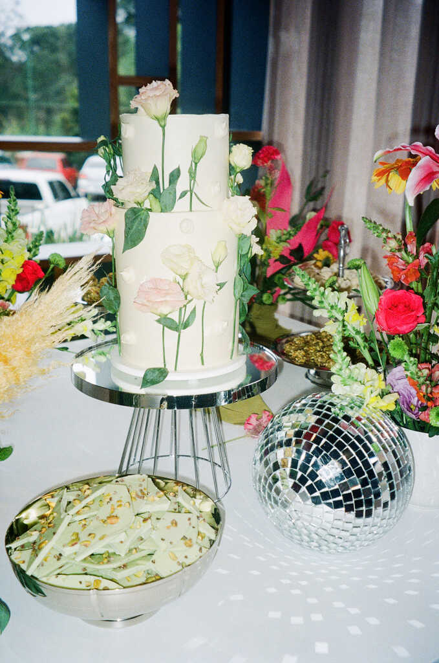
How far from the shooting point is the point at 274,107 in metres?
3.24

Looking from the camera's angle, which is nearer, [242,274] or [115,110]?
[242,274]

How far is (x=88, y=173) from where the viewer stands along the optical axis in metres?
3.39

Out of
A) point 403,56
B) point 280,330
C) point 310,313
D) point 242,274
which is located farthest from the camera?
point 310,313

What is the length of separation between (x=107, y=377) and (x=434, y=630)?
21.2 inches

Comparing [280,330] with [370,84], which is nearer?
[280,330]

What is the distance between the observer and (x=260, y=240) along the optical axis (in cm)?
154

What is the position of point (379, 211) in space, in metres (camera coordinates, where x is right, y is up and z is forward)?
(0.71, 0.53, 2.69)

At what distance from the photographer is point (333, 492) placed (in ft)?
2.47

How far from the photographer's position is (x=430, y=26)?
91.3 inches

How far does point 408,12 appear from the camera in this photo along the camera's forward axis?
7.82 feet

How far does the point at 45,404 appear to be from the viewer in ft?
4.42

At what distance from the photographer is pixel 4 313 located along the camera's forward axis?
3.44 ft

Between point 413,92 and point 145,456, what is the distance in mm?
1994

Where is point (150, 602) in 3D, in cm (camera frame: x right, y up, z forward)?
(-7, -28, 63)

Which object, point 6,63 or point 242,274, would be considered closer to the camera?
point 242,274

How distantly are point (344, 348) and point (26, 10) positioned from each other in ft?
8.97

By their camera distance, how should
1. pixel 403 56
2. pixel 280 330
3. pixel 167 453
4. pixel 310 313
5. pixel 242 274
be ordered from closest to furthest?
1. pixel 242 274
2. pixel 167 453
3. pixel 280 330
4. pixel 403 56
5. pixel 310 313

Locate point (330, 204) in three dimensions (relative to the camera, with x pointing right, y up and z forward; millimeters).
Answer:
(541, 619, 2975)

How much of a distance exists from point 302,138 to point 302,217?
0.54m

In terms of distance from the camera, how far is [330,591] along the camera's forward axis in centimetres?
76

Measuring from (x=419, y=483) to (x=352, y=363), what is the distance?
433mm

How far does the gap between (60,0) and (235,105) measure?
106 centimetres
